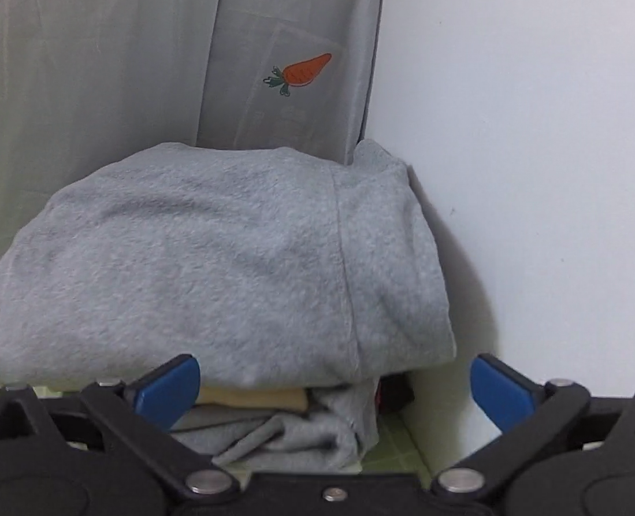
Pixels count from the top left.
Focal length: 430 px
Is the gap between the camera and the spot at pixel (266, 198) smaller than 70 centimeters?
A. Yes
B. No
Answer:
A.
